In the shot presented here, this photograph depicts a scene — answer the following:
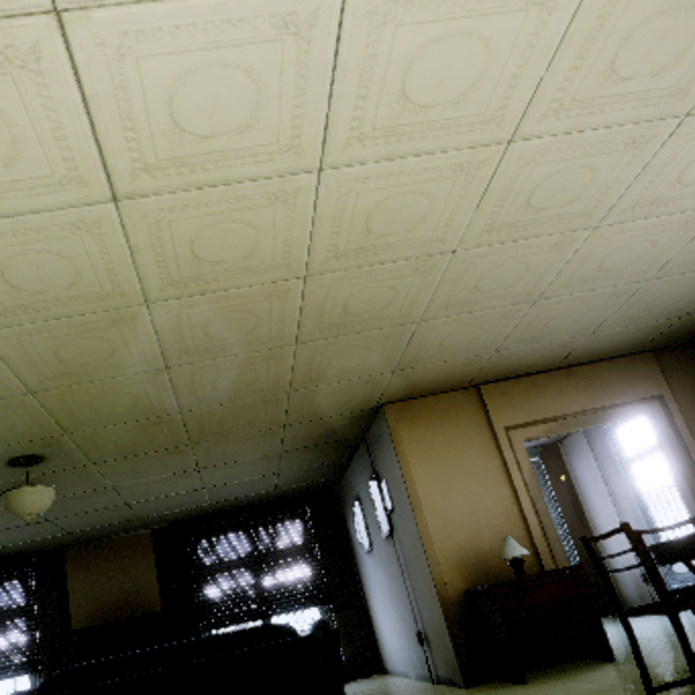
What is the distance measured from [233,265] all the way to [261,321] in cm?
78

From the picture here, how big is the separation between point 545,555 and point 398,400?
2078 millimetres

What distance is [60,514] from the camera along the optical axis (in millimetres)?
7787

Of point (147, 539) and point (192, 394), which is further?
point (147, 539)

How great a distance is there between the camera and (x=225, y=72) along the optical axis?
2.56 meters

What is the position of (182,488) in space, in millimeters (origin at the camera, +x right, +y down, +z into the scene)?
(-2130, 1801, 8077)

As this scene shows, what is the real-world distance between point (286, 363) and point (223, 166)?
2.50 meters

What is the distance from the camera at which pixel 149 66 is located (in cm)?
243

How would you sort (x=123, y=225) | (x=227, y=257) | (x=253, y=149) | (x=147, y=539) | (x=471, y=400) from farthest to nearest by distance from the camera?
(x=147, y=539) → (x=471, y=400) → (x=227, y=257) → (x=123, y=225) → (x=253, y=149)

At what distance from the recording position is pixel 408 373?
6319mm

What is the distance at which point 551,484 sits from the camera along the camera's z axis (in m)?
11.1

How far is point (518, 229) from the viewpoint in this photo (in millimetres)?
4334

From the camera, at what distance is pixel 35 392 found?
459 cm

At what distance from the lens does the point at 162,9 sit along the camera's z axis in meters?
2.25

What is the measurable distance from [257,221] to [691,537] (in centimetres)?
279

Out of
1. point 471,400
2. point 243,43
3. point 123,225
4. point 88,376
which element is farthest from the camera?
point 471,400

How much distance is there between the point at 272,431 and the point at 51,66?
4.94m

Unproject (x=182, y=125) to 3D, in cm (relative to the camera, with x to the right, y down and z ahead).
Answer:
(-71, -93, 274)

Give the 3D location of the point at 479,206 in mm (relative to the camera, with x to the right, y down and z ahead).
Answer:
(755, -816, 3966)

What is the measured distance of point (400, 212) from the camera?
3.79 meters

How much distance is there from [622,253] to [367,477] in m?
4.28

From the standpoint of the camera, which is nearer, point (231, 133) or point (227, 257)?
point (231, 133)
